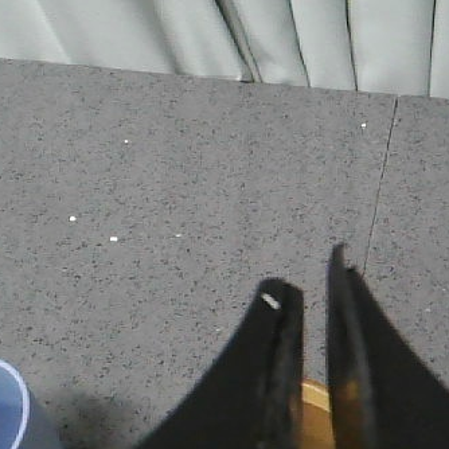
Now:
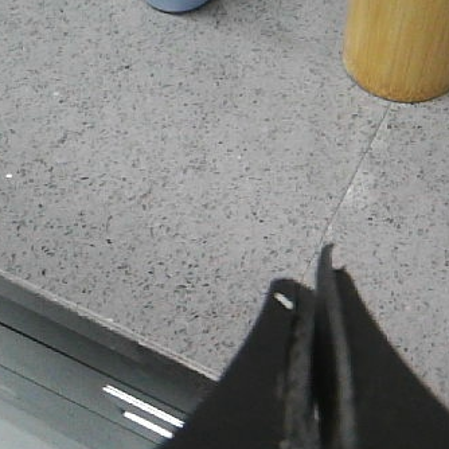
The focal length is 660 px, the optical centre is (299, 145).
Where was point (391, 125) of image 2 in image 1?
out of view
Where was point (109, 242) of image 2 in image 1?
out of view
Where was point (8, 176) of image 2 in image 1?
out of view
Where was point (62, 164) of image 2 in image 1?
out of view
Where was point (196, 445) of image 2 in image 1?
on the gripper
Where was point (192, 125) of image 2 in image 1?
out of view
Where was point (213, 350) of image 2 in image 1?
out of view
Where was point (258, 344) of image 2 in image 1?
on the gripper
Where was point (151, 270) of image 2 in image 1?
out of view
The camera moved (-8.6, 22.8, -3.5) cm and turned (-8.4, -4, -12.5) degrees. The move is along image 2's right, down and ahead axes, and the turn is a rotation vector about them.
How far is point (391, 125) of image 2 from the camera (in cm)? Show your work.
In image 1: out of view, so can't triangulate
Estimated depth ≈ 40.6 cm
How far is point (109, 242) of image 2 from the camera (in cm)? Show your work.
In image 1: out of view, so can't triangulate
Estimated depth ≈ 35.3 cm
